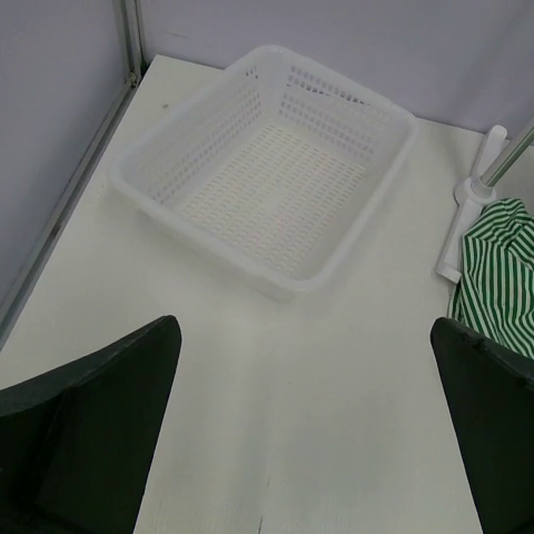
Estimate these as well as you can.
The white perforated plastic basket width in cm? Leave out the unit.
26.0
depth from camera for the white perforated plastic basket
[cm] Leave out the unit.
62.7
